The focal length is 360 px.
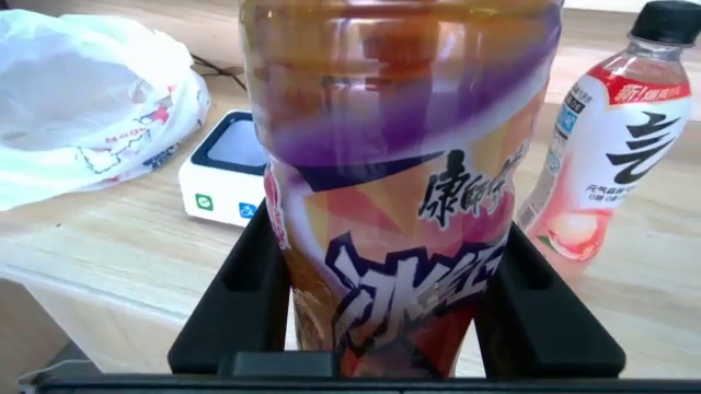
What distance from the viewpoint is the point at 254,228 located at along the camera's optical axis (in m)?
0.098

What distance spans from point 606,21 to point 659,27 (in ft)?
1.248

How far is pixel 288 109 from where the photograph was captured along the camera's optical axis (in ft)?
0.208

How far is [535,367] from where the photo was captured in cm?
6.5

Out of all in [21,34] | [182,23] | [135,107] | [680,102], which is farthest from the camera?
[182,23]

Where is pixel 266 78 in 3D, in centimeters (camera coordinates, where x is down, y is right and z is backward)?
(-2.1, -1.4, -6.4)

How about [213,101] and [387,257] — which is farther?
[213,101]

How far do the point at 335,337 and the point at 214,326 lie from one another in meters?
0.031

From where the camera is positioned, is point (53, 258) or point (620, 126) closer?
point (620, 126)

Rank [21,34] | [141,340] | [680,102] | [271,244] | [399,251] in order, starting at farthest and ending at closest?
[21,34], [141,340], [680,102], [271,244], [399,251]

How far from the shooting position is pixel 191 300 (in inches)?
12.11

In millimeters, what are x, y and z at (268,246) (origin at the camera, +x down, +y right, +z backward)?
(13, -20, -93)

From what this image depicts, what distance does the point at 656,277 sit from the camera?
0.332m

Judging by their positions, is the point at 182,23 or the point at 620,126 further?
the point at 182,23

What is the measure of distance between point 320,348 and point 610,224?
0.408 m

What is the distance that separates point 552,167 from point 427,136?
260 millimetres

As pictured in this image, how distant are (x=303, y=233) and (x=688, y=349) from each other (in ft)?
1.208

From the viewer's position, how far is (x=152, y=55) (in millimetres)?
540

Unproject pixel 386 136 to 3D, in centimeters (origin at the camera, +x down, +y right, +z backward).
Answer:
(-1.0, 0.7, -6.0)

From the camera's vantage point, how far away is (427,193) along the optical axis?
0.066 m

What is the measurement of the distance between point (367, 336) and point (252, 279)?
0.031 m

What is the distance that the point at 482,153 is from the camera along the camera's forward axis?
6.5cm

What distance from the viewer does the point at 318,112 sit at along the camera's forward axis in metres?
0.061
